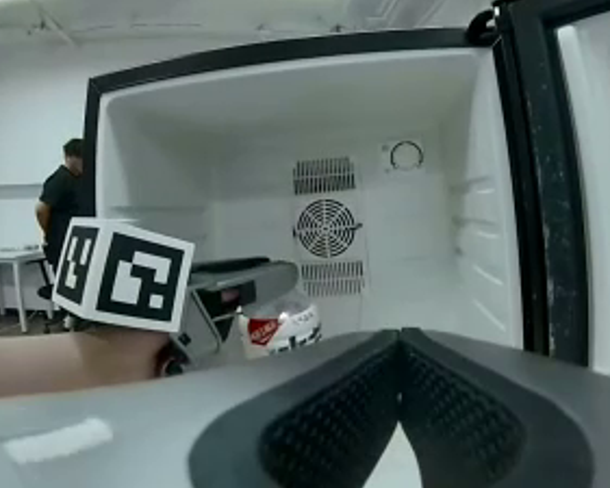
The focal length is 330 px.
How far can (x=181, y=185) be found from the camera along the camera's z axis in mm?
436

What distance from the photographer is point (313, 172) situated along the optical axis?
1.546 ft

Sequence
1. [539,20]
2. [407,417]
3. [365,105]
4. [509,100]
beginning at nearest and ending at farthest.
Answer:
1. [407,417]
2. [539,20]
3. [509,100]
4. [365,105]

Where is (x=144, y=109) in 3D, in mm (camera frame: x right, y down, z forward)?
(-168, -126, 315)

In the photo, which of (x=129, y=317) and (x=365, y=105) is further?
(x=365, y=105)

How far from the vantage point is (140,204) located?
14.31 inches

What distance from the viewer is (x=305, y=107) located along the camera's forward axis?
0.336 m

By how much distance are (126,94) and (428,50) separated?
0.940 ft

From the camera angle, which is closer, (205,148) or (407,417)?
(407,417)

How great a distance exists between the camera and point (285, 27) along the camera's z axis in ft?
10.867

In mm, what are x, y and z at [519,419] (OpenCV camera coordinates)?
(42, 40, 58)

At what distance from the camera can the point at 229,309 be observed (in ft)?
0.950

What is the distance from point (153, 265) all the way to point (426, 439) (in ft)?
0.627

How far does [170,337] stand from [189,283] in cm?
4.2

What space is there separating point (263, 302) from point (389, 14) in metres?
3.750

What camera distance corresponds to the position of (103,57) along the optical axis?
3336 millimetres

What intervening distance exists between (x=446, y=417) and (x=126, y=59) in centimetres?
443.6

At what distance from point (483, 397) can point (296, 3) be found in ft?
12.813

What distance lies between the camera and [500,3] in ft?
0.554

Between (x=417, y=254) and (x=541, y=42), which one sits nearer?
(x=541, y=42)

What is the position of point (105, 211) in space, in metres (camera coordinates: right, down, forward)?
(-0.198, -0.024, 0.320)

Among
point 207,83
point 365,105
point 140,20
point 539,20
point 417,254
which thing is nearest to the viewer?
point 539,20

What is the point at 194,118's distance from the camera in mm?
346
